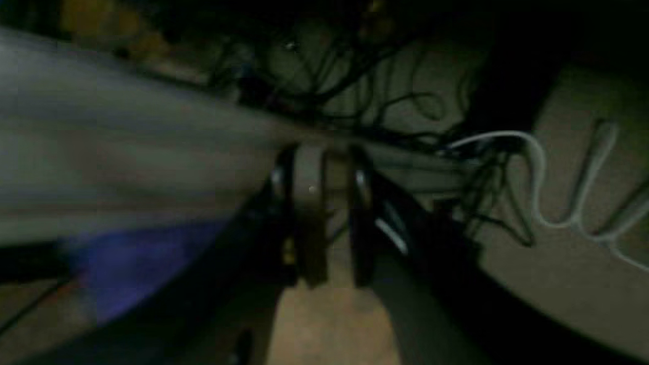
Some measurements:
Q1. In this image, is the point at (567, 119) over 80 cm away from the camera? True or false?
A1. False

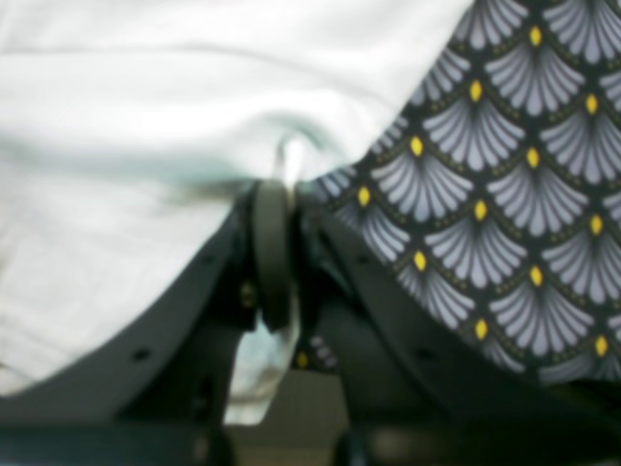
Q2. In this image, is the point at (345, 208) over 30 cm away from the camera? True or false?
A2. False

